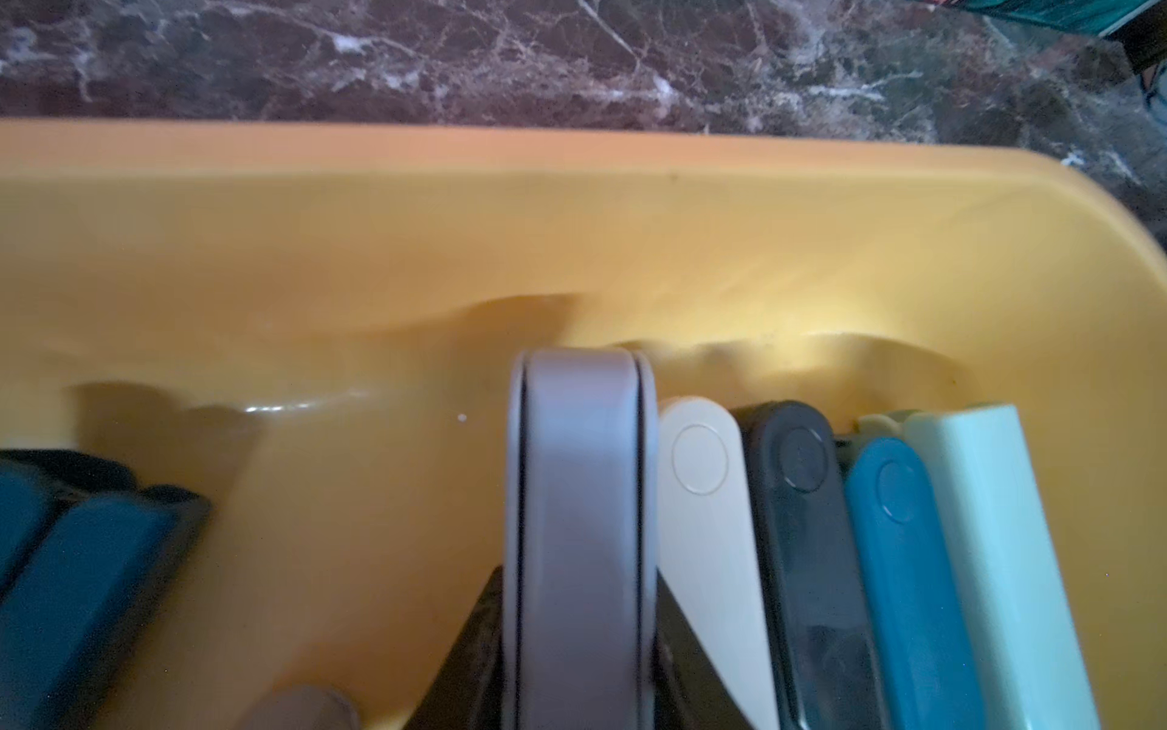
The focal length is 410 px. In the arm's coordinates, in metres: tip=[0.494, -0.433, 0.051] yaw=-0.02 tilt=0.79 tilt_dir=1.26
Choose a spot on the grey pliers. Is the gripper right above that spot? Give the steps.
Grey pliers: at (580, 506)
Spot straight below the gripper: (573, 585)
Gap right in the picture ~ -0.008 m
Gap up in the picture ~ 0.018 m
Picture right, in the arm's axes = (cos(yaw), sin(yaw)) = (cos(-0.02), sin(-0.02)) = (1.000, -0.020)
Picture up, in the arm's axes = (-sin(yaw), cos(yaw)) = (0.020, 1.000)
Move = gap right * picture right + gap up * picture up = -0.008 * (1.000, -0.020) + 0.018 * (0.020, 1.000) = (-0.008, 0.018) m
Target = tip + move = (0.494, -0.433) + (-0.008, 0.018) = (0.486, -0.415) m
Length of the move = sqrt((-0.008)**2 + 0.018**2) = 0.01970 m
Lined up (within 0.02 m)? 0.01970 < 0.02, so yes
